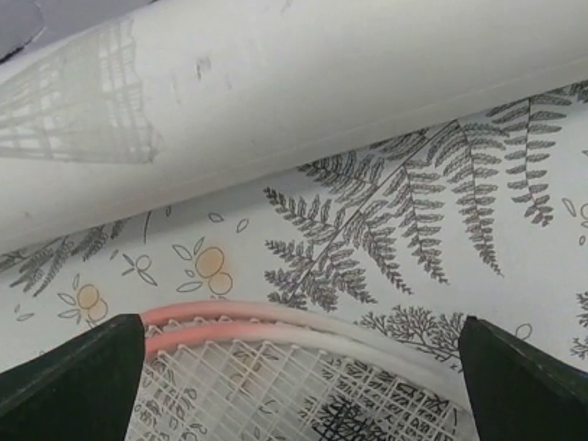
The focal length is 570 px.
I need to move sideways to line up with the tube at (x=363, y=39), and the move is 16 millimeters to the right.
Measured along the approach axis, the fingertips are short of the tube at (x=363, y=39) by 63 millimeters.
